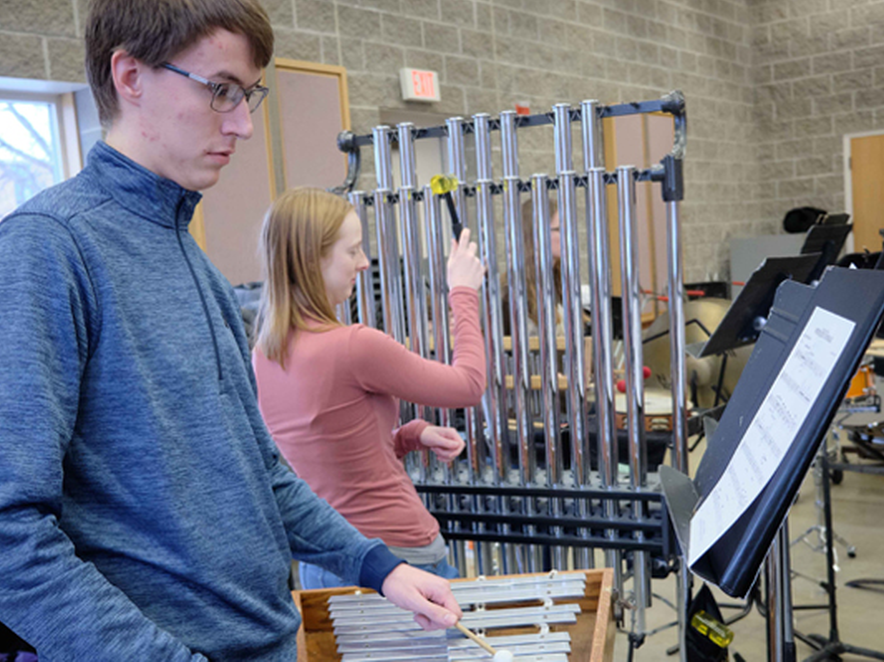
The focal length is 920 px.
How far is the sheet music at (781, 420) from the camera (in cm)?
98.7
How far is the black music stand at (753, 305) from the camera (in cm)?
243.2
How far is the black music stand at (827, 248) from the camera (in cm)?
296.0
